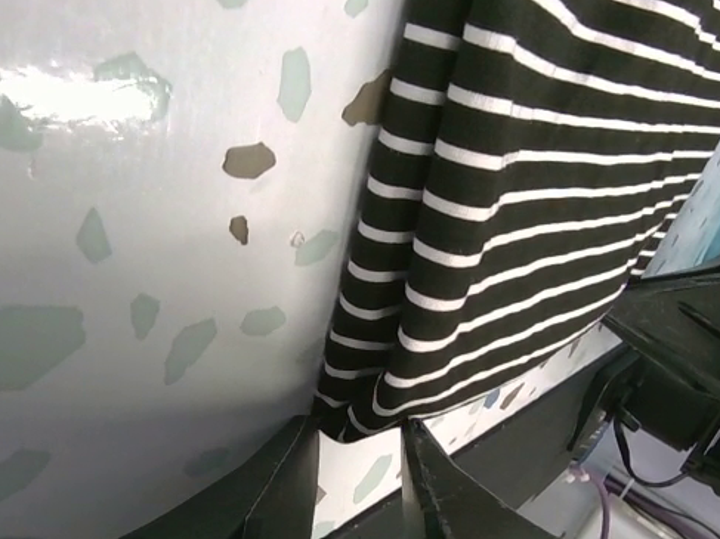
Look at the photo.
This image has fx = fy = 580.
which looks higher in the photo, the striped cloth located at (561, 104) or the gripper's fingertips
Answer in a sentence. In the photo, the striped cloth located at (561, 104) appears higher than the gripper's fingertips.
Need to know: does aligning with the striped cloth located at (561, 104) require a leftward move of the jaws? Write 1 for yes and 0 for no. 0
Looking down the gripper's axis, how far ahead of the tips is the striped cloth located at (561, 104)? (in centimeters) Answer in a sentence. Projected onto the approach axis, the distance from the fingertips to the striped cloth located at (561, 104) comes to 5.0 centimeters.
